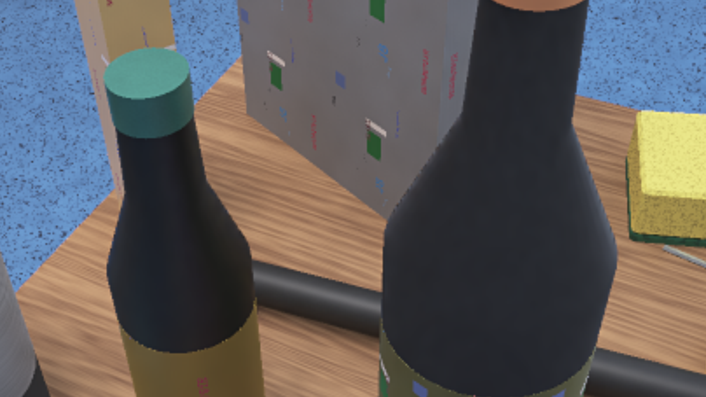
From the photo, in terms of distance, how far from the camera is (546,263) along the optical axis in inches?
12.70

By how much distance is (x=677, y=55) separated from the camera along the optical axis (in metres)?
2.286

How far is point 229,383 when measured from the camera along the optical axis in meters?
0.433

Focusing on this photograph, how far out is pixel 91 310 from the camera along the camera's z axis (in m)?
0.580

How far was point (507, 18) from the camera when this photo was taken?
0.284m

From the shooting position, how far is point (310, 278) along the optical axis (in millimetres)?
564
